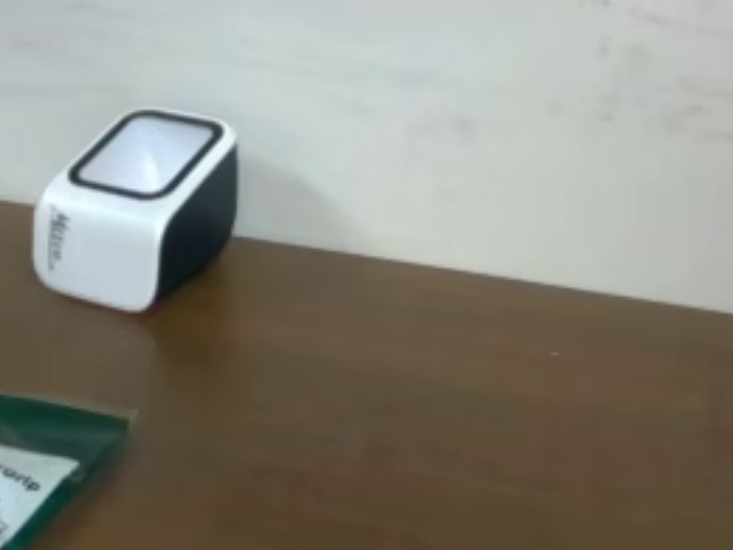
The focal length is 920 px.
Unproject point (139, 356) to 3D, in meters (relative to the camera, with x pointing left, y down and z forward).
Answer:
(0.125, 0.045, 0.497)

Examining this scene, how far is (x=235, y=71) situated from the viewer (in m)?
0.625

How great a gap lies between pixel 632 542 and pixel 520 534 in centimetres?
4.8

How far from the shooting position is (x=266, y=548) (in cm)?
36.1

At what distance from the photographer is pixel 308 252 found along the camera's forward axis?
25.67 inches

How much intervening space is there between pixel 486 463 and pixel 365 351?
0.120 m

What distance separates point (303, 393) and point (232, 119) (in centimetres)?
24.0

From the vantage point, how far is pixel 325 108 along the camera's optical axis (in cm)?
62.1

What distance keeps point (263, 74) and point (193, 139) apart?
0.074 metres

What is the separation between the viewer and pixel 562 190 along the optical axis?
608mm

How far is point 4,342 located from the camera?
1.632 feet

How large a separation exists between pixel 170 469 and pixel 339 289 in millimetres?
219

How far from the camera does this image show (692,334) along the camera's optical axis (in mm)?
580

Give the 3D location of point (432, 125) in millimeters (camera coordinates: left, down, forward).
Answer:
(-42, -96, 611)

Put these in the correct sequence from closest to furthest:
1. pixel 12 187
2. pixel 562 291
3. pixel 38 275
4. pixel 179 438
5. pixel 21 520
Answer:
pixel 21 520, pixel 179 438, pixel 38 275, pixel 562 291, pixel 12 187

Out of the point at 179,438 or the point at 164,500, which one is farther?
the point at 179,438

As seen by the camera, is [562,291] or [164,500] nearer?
[164,500]

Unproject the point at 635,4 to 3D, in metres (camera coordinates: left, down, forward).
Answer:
(-0.158, -0.158, 0.559)

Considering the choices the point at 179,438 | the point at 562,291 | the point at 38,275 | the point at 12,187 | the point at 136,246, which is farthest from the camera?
the point at 12,187

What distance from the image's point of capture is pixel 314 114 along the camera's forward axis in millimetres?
624

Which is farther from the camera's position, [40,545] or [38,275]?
[38,275]

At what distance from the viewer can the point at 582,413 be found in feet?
1.582

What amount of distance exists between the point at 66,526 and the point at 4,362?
0.480 feet
